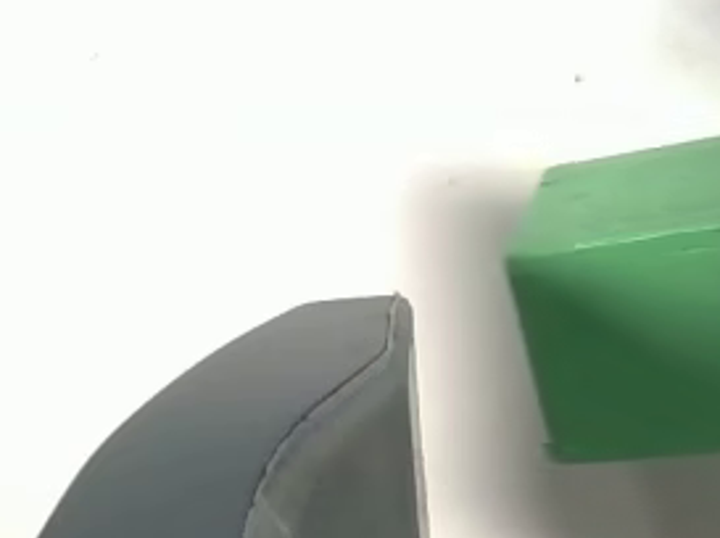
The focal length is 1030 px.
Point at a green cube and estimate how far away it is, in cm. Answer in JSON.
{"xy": [650, 257], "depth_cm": 14.9}
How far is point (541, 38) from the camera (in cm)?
17.6
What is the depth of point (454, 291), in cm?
20.6
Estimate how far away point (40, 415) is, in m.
0.257
